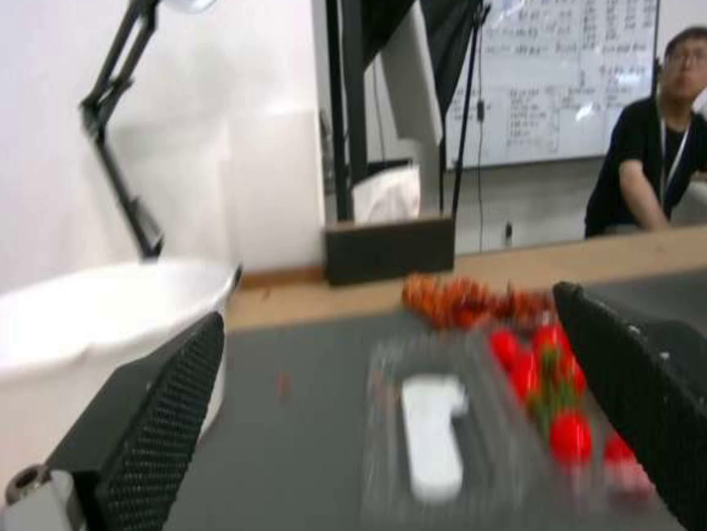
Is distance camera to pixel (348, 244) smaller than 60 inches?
yes
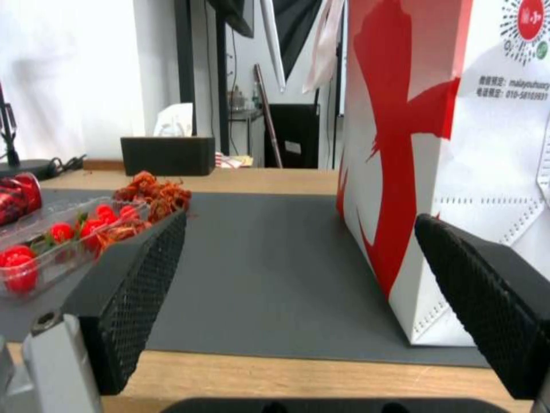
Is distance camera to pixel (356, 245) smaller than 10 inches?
no
